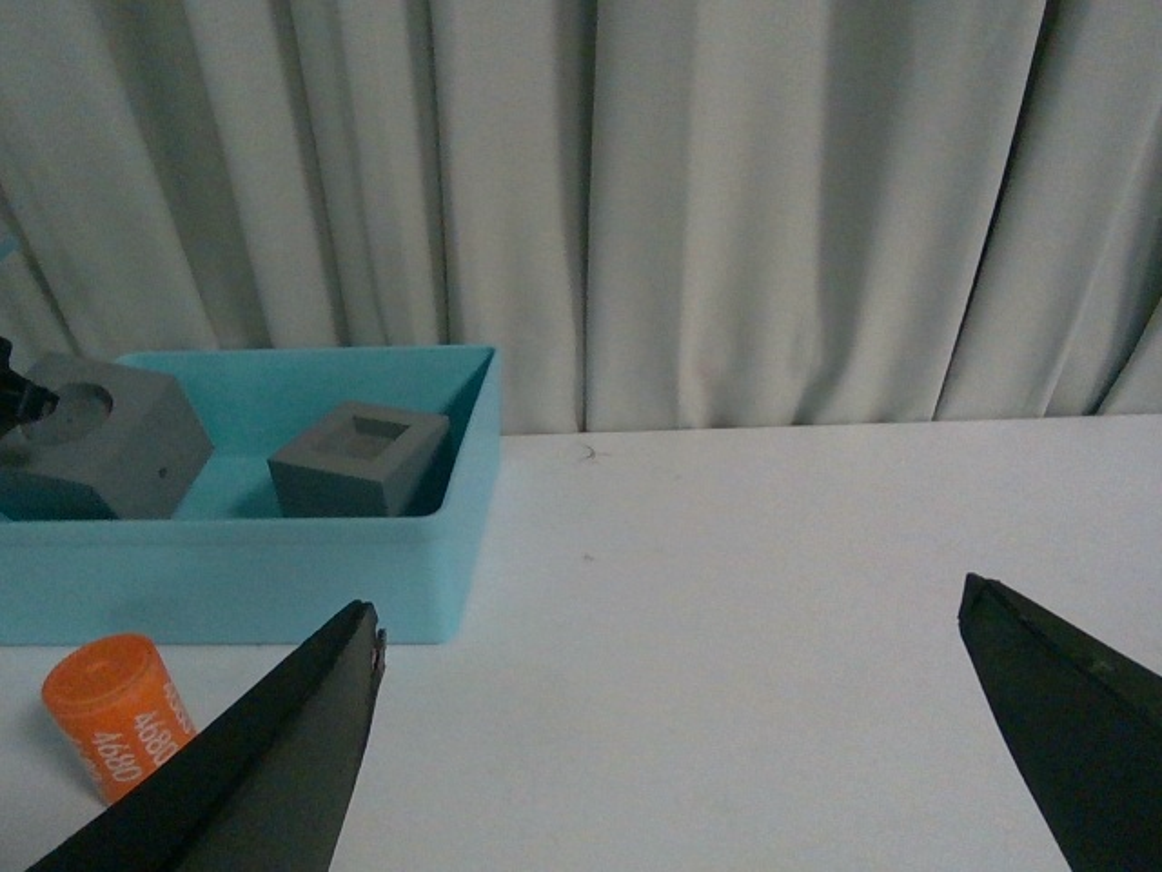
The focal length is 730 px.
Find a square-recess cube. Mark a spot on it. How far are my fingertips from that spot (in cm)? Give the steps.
Where the fingertips would meet: at (638, 607), depth ≈ 10.0 cm
Square-recess cube: at (356, 464), depth ≈ 47.3 cm
Ahead = object depth - fingertip depth = 47.3 - 10.0 = 37.3 cm
Right of the fingertips ≈ -15.5 cm
Down from the fingertips ≈ -1.0 cm
Straight-line distance = √(ahead² + right² + down²) = √(37.3² + (-15.5)² + (-1.0)²) = 40.4 cm
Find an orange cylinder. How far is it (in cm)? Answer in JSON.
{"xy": [111, 694], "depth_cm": 32.0}
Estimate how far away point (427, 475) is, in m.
0.510
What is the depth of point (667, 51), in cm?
47.9
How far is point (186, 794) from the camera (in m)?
0.066
